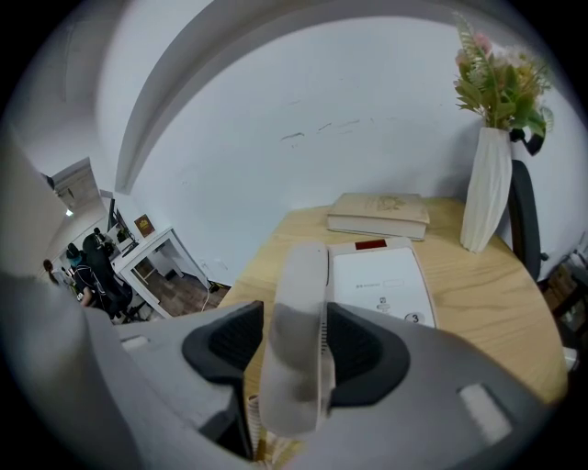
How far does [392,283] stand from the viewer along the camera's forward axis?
0.12 meters

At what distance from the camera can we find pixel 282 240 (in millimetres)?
379

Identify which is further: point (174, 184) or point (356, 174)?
point (174, 184)

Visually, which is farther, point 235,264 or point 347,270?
point 235,264

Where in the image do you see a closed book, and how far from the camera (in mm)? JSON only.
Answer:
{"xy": [379, 214], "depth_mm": 262}

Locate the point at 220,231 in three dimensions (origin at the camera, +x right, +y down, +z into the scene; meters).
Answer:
(-0.447, -0.015, 0.786)

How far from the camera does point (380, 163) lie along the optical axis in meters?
0.36

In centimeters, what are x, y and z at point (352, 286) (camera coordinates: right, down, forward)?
(6.3, 5.7, 13.8)

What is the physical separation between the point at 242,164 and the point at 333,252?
1.703 ft

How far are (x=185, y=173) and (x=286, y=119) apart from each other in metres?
0.64

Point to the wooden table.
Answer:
[477,312]

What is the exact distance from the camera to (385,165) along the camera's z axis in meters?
0.35

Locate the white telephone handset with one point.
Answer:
(295, 340)

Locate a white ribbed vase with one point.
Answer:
[485,188]

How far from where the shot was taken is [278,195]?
1.755 ft

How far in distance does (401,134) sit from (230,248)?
99.2 centimetres

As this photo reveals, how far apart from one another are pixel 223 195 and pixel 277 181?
0.31 meters

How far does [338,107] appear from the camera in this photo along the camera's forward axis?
307 millimetres

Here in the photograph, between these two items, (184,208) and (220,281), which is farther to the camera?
(220,281)

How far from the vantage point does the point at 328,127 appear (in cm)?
34.9

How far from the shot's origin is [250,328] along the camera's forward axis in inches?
3.65
